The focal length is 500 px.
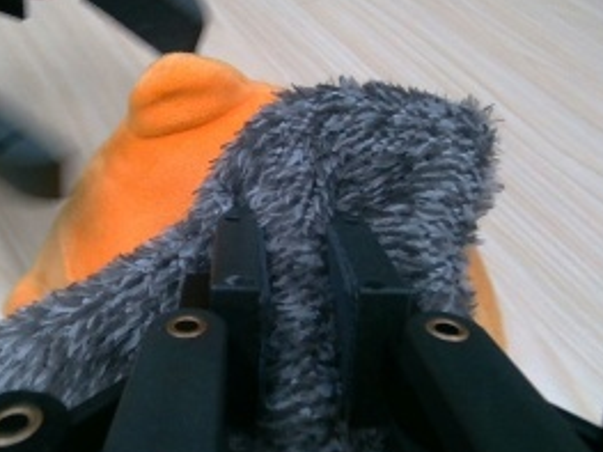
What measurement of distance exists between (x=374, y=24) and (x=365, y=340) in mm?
318

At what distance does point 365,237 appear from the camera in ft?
0.288

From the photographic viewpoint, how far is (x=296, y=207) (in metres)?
0.092

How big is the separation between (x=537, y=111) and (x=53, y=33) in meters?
0.304

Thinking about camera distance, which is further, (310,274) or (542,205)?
(542,205)

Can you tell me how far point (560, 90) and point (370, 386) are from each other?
1.050 feet

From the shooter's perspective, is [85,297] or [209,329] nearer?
[209,329]

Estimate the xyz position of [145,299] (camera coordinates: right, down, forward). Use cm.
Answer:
(-2.9, 1.4, 9.1)

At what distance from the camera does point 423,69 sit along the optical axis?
1.072 feet

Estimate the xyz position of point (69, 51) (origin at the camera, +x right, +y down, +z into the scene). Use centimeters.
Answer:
(-14.2, -10.7, 28.7)

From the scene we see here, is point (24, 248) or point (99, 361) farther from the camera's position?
point (24, 248)

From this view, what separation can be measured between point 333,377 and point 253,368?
1.6 centimetres

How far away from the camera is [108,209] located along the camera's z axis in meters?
0.123

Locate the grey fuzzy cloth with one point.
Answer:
[372,166]

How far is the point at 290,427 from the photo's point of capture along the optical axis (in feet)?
0.261

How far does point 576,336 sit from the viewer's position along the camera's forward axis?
0.236 m

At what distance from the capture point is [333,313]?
0.287 feet

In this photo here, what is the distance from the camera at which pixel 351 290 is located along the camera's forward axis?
0.075 meters
